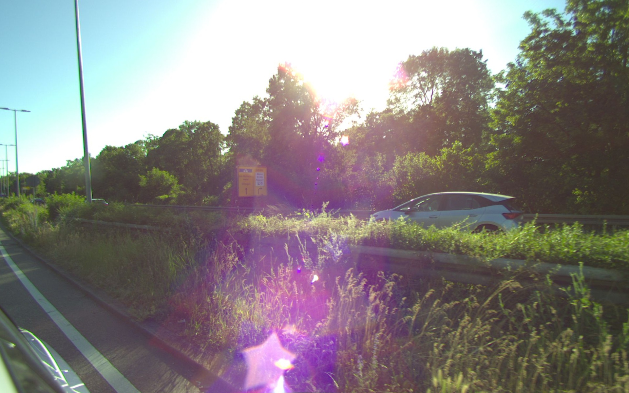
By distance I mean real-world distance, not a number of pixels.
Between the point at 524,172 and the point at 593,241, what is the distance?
45.9 feet

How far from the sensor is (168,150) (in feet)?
229

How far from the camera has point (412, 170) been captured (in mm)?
19766

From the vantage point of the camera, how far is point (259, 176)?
25162 mm

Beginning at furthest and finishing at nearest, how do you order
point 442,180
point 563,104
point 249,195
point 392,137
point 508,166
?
1. point 392,137
2. point 249,195
3. point 442,180
4. point 508,166
5. point 563,104

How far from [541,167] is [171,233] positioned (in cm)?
1489

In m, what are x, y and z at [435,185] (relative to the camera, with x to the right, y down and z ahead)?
(7.23, -0.56, 18.84)

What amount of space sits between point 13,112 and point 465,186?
136ft

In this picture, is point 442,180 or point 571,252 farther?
point 442,180

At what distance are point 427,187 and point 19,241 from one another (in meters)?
18.7

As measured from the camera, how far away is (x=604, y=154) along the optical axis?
41.7 ft

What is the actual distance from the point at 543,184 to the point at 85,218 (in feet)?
60.7

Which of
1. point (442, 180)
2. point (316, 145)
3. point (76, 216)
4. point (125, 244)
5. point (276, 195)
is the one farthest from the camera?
point (316, 145)

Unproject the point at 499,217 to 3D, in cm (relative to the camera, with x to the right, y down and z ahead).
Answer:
(456, 51, 787)

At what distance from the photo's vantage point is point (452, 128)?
36891mm

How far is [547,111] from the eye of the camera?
14010 mm

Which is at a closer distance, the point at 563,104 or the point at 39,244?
the point at 39,244

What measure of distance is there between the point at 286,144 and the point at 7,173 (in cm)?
5266

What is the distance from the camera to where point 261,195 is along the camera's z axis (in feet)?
83.2

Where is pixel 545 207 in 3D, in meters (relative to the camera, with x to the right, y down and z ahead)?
(5.38, 0.28, 7.44)

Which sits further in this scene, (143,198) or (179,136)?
(179,136)

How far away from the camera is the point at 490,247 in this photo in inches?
133

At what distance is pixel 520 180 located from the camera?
14.6 m
